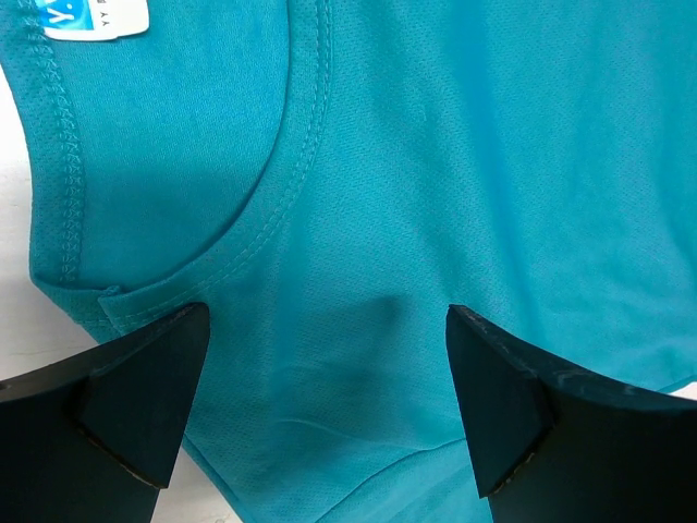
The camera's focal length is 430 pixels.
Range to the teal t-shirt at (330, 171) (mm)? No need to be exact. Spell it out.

One hundred fifty-four millimetres

